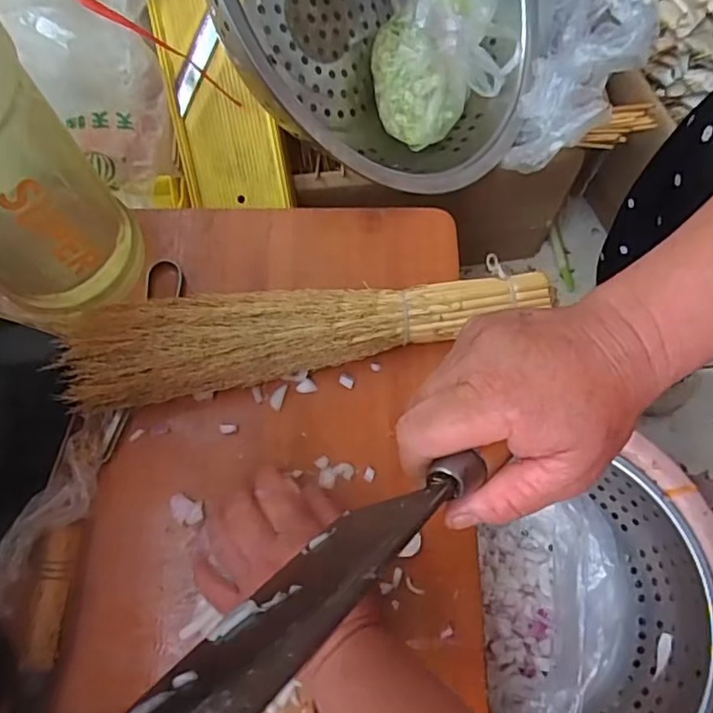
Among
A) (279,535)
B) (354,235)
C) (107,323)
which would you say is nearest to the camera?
(279,535)

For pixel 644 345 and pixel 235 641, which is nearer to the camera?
pixel 235 641

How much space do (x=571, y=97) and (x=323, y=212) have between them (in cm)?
25.7

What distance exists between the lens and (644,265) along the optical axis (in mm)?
271

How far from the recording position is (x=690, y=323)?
0.249m

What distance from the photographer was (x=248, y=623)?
22.4cm

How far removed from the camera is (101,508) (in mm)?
421

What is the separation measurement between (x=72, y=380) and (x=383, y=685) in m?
0.276

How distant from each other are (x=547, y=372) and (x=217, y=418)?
277mm

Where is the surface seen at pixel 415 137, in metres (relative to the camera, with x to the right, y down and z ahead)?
(0.058, -0.211, 0.568)

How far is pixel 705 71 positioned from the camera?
0.559 meters

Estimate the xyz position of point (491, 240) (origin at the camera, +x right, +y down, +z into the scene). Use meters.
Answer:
(0.170, -0.145, 0.734)

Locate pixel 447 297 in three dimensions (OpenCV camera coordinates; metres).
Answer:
(0.068, -0.044, 0.434)

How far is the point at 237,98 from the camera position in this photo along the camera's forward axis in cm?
54.7

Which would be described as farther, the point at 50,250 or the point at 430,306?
the point at 430,306

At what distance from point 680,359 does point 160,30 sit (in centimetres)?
52.7

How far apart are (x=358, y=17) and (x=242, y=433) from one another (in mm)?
429

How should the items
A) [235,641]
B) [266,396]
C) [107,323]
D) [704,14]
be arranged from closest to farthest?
1. [235,641]
2. [107,323]
3. [266,396]
4. [704,14]

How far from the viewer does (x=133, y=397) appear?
1.362 ft

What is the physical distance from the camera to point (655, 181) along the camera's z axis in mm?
411

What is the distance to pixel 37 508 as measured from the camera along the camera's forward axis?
38.6 centimetres

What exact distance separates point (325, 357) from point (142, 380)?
5.03 inches

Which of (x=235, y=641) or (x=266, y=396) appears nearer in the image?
(x=235, y=641)
